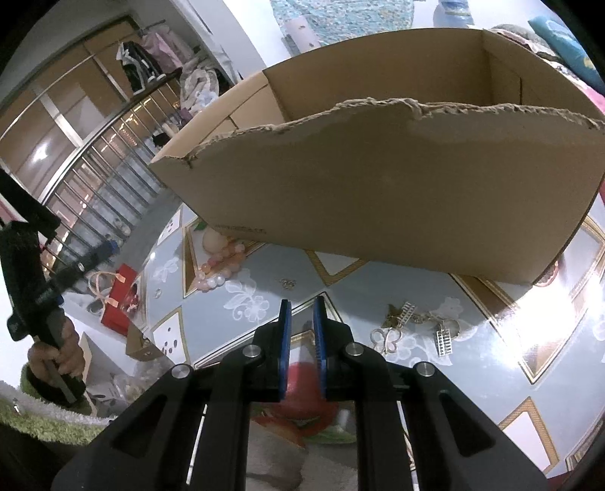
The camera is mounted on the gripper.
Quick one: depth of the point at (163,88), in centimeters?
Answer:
179.1 centimeters
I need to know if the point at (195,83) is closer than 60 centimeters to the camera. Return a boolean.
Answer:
false
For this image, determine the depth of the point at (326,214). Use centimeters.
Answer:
12.7 centimeters
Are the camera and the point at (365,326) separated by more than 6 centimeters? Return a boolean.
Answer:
true
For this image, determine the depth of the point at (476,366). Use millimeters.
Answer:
87 millimeters
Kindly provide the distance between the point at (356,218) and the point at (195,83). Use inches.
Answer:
86.9 inches
